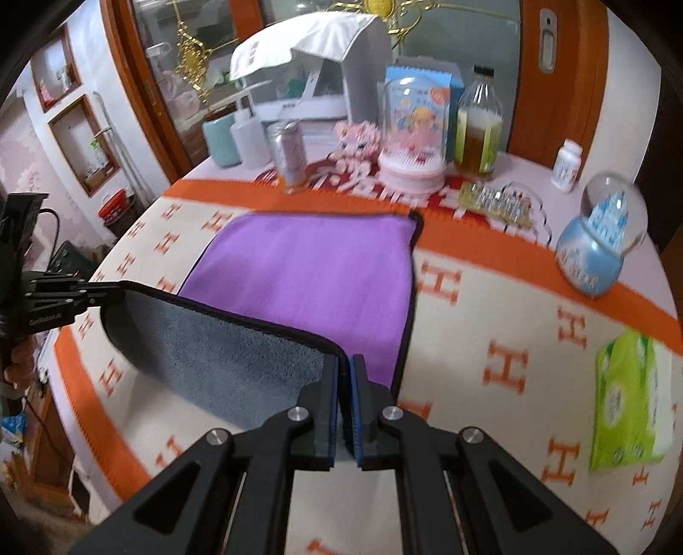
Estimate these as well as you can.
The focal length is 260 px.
Estimate the camera's range to the pink dish at [411, 168]. Answer in m. Answer in JSON.
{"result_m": 0.33}
Give me the range from the camera to the pink toy at [356, 141]. Answer in m. Answer in JSON.
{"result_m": 0.37}
Taking the grey underside at [213, 337] as the reference, how far behind it is the towel at [316, 264] in depth in m? Answer in JSON.
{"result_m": 0.14}
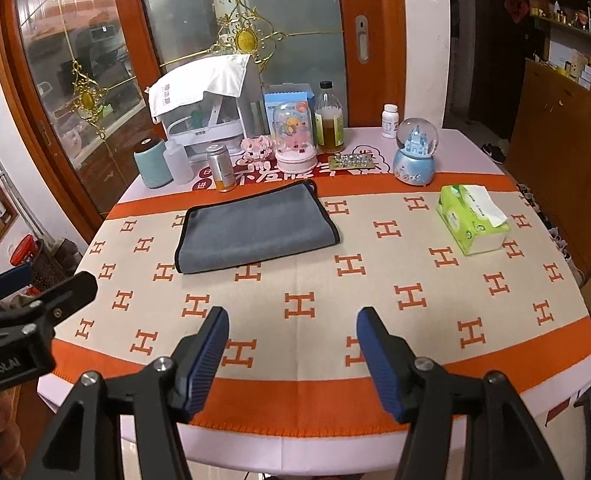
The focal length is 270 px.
Estimate the camera's range to the green tissue pack at [472, 219]. Answer in m. Answer in JSON.
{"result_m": 0.39}
Give me the range from the camera to the spot at pixel [296, 206]. Answer in m. Answer in JSON.
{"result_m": 0.54}
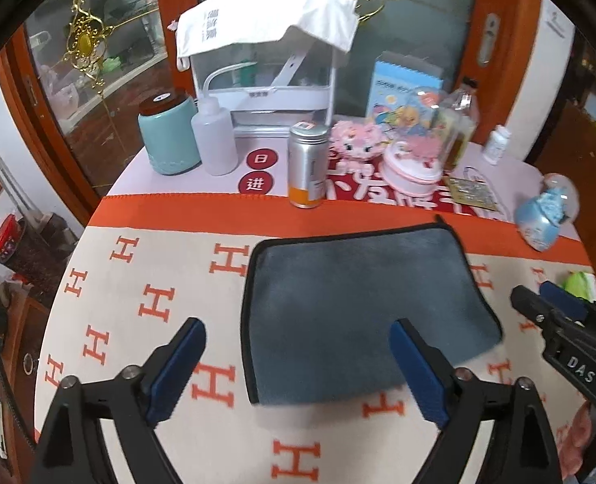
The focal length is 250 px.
Estimate the camera's range to the can at [307, 166]. Answer in m. Answer in JSON.
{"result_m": 0.29}
Give me the range from the camera to the spot at pixel [450, 119]. Answer in m. Answer in JSON.
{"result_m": 0.34}
